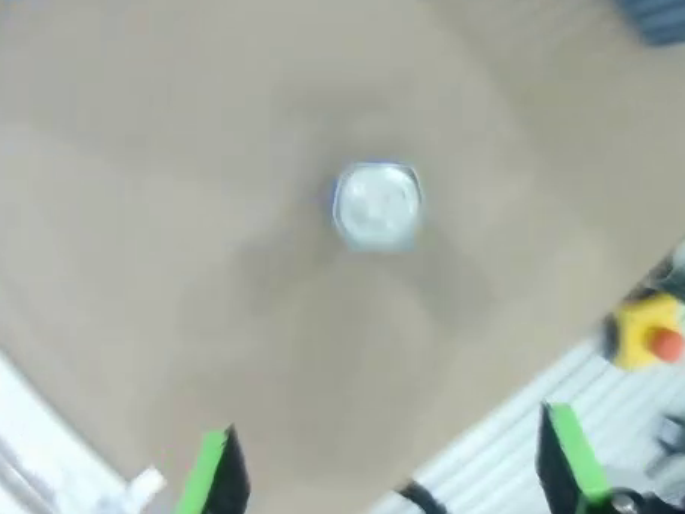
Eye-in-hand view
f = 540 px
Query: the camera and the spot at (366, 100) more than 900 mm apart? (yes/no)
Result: no
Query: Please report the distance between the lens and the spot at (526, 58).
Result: 417 mm
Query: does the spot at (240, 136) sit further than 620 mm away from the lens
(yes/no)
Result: no
